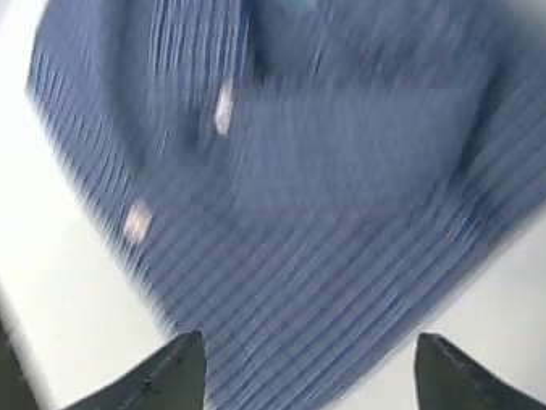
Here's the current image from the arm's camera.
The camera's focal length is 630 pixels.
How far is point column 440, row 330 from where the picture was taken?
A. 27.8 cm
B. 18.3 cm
A

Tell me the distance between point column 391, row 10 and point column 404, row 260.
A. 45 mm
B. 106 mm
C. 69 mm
B

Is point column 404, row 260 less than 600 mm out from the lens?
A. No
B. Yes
B

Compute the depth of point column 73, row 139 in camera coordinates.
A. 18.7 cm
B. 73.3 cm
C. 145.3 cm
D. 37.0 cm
D

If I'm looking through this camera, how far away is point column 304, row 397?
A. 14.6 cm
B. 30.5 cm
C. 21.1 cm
B

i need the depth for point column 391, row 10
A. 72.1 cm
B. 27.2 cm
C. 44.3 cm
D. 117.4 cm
B

